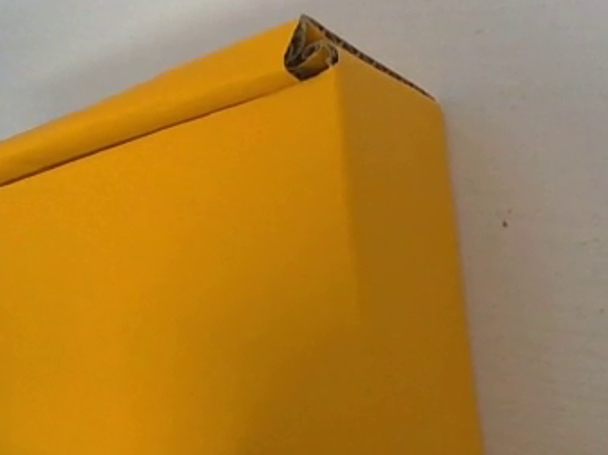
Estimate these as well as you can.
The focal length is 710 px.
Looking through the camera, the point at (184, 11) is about 0.154 m away.
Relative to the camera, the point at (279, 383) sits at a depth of 0.084 m.
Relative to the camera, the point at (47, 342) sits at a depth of 0.111 m.
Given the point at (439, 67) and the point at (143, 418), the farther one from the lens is the point at (439, 67).
